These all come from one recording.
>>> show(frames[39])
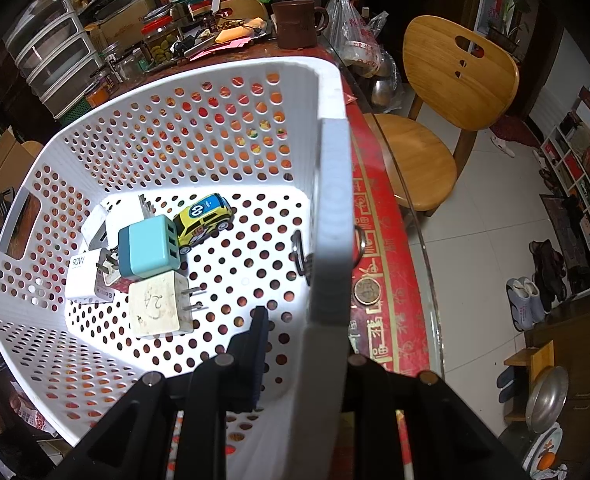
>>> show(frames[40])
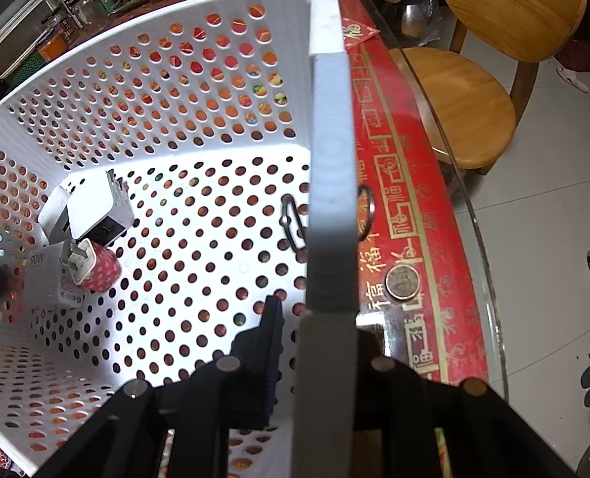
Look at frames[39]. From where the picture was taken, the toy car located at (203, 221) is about 7 inches away.
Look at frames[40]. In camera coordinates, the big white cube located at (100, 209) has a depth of 8 inches.
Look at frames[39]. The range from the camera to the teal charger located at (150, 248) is 6 inches.
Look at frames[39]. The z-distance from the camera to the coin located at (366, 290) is 7 inches.
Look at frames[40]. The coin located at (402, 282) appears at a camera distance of 7 inches.
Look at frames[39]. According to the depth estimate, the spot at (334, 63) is 15 inches from the camera.
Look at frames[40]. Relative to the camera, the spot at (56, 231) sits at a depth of 9 inches.
